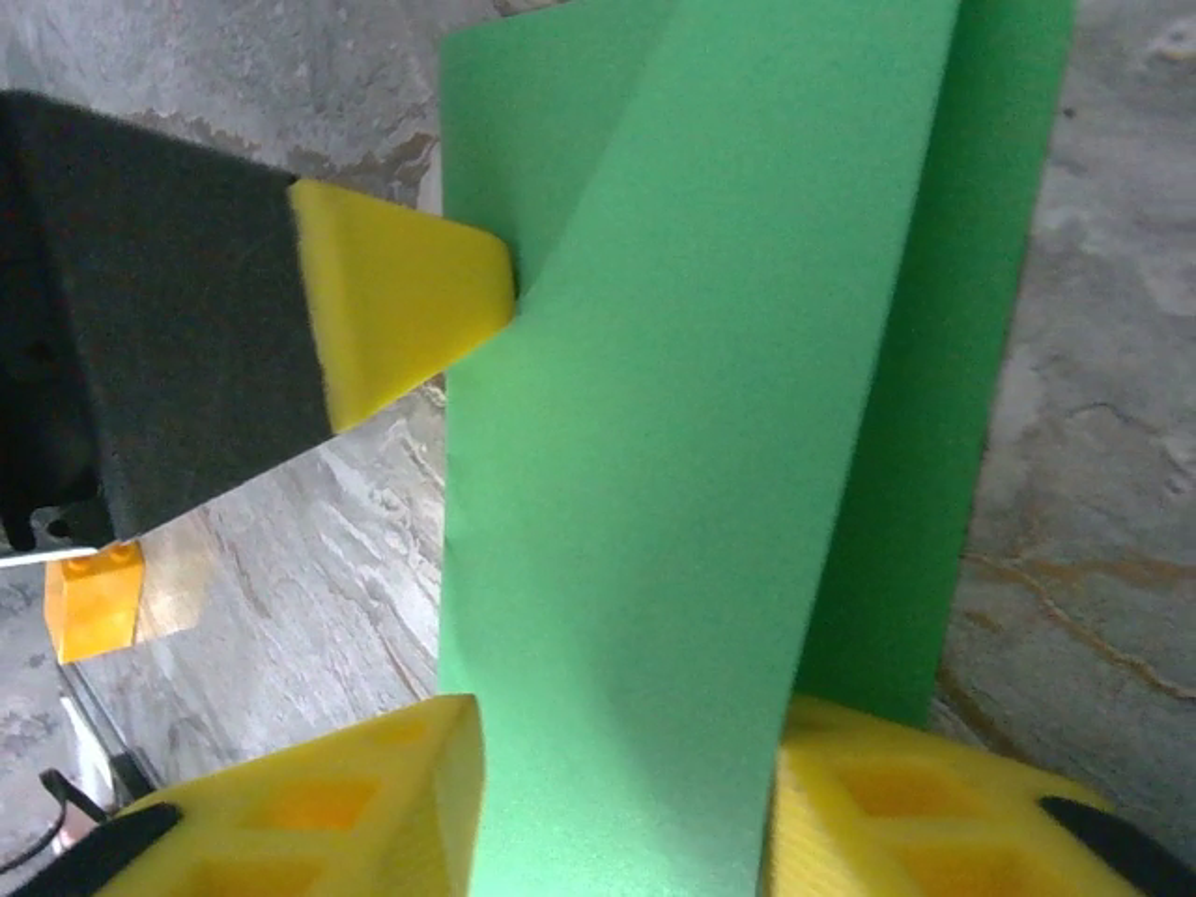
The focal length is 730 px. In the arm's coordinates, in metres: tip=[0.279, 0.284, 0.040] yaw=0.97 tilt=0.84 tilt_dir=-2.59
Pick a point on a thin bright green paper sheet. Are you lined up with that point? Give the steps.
Thin bright green paper sheet: at (696, 169)
Where the gripper would land if lowered vertically: (705, 675)
Offset right in the image ≈ 0.000 m
Offset up in the image ≈ 0.071 m
Image right, in the arm's axes = (cos(yaw), sin(yaw)) = (cos(0.97), sin(0.97)) = (0.565, 0.825)
Image up, in the arm's axes = (-sin(yaw), cos(yaw)) = (-0.825, 0.565)
Move = offset right * image right + offset up * image up = 0.000 * (0.565, 0.825) + 0.071 * (-0.825, 0.565) = (-0.059, 0.040) m
Goal = tip + move = (0.279, 0.284) + (-0.059, 0.040) = (0.220, 0.324) m
Distance to move = sqrt((-0.059)^2 + 0.040^2) = 0.071 m
Lined up (within 0.02 m)? 0.071 >= 0.02, so no
